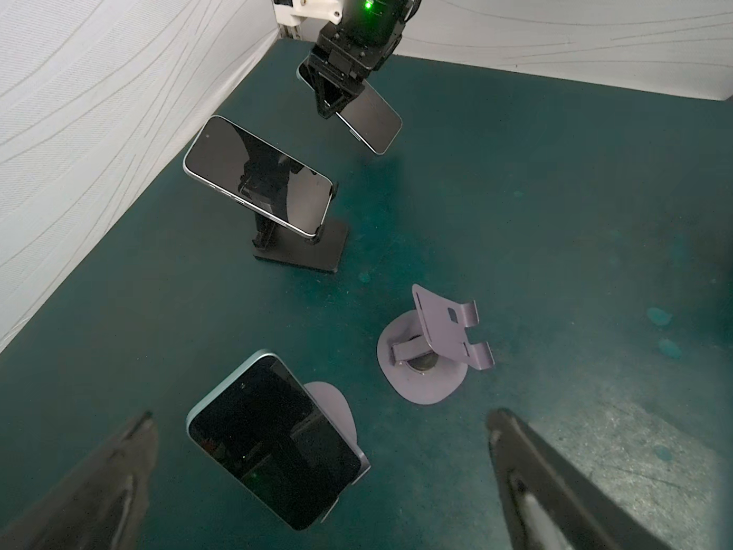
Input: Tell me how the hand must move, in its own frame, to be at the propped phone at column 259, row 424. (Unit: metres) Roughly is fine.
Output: The gripper should go 0.04 m to the left, 0.13 m down and 0.10 m forward.
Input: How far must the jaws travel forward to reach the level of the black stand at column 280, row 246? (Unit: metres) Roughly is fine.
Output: Close to 0.33 m.
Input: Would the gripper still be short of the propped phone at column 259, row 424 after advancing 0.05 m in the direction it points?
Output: Yes
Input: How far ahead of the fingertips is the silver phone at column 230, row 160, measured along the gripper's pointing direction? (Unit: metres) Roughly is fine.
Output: The silver phone at column 230, row 160: 0.28 m.
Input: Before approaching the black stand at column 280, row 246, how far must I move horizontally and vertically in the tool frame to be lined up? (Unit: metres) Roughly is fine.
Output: To line the gripper up with the black stand at column 280, row 246 in its own frame, it should move 0.05 m to the left and 0.13 m down.
